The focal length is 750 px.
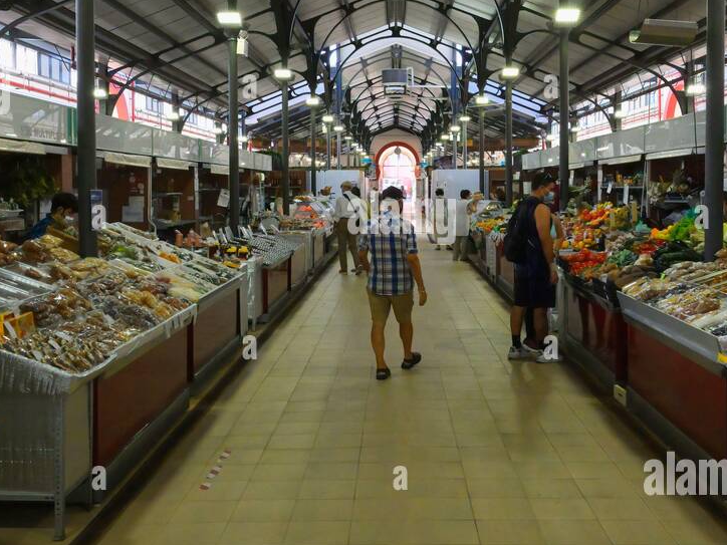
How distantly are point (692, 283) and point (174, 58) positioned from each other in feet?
56.4

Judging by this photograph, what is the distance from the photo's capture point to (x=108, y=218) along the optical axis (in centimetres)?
993

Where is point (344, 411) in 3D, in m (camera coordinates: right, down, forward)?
(-0.13, 1.05, 5.72)

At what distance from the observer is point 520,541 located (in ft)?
11.5

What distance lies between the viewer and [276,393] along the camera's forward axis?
20.6 ft

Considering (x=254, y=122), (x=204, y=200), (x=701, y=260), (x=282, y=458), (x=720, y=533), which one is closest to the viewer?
(x=720, y=533)

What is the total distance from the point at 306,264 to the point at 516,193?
9.44m

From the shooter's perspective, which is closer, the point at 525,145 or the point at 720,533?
the point at 720,533

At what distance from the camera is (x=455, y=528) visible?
12.0 ft

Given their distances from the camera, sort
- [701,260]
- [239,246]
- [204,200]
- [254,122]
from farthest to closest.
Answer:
[254,122], [204,200], [239,246], [701,260]

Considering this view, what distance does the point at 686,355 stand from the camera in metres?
4.20

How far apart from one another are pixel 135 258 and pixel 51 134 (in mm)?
1289

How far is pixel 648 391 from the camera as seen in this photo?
4990 mm

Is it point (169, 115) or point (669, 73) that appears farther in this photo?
point (169, 115)

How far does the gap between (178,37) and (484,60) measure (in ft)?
25.0

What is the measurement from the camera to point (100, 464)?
3.99 m

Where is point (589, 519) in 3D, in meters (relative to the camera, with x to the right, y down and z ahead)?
(1.14, 1.24, 3.74)

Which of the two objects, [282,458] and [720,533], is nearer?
[720,533]

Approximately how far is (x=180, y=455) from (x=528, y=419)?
8.00ft

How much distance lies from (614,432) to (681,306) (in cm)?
98

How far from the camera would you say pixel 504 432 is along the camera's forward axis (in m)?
5.16

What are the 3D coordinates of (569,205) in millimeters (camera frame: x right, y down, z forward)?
(3617, -1175, 13016)

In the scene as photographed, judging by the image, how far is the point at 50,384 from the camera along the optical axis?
3492mm
